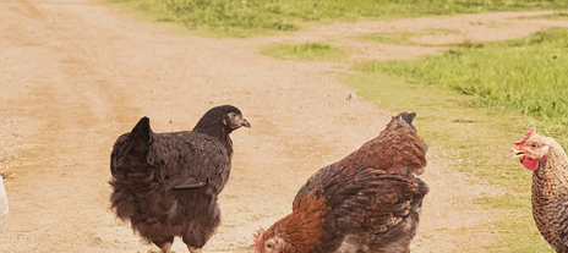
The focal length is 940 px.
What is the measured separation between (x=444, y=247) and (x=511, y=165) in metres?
2.28

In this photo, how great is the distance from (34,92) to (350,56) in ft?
15.3

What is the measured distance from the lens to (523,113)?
10.1 metres

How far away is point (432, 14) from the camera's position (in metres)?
17.1

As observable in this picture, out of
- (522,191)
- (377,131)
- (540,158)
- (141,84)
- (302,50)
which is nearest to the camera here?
(540,158)

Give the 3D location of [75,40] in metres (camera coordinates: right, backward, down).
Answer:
(-3.16, -14.15, -1.30)

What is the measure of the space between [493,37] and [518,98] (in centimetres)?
465

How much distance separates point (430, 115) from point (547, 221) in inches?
211

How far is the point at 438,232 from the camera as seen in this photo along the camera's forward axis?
674cm

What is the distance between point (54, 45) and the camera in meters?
13.8

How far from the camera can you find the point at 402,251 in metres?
5.37

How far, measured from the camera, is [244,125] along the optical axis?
668 cm

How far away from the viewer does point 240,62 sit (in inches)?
508

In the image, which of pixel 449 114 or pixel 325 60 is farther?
pixel 325 60

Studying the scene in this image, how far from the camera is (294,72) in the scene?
12368 millimetres

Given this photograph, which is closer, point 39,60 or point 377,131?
point 377,131

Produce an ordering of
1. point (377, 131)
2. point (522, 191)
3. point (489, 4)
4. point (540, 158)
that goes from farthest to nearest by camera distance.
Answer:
1. point (489, 4)
2. point (377, 131)
3. point (522, 191)
4. point (540, 158)

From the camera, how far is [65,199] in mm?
7468

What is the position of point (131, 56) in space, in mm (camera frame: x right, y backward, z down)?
(-2135, -13110, -978)

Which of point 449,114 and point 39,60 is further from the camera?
point 39,60

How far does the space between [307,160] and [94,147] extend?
2.03 meters

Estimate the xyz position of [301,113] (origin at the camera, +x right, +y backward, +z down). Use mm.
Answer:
(193, -10318, -147)

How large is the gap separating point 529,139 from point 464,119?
5300mm
